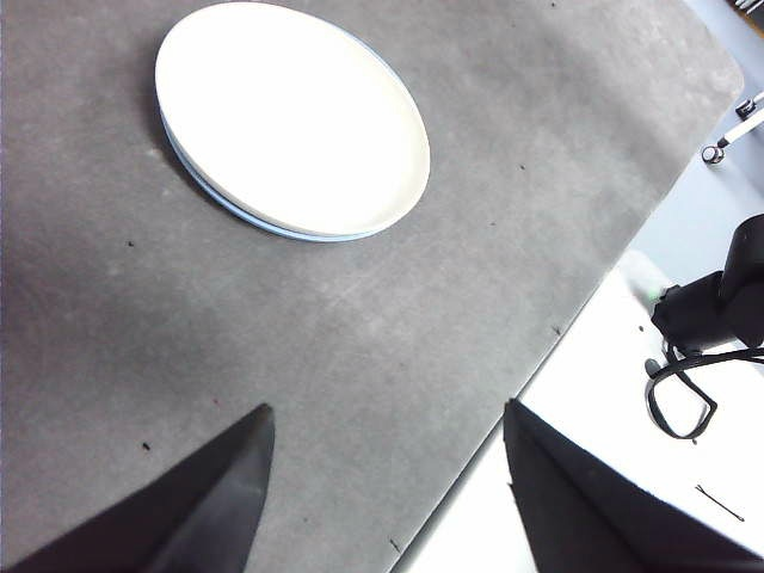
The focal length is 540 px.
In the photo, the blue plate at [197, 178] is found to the left of the gripper.
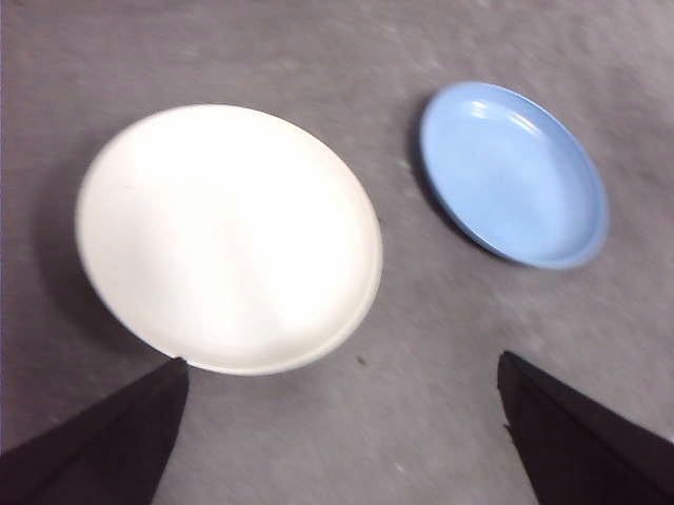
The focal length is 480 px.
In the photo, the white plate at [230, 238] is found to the left of the gripper.
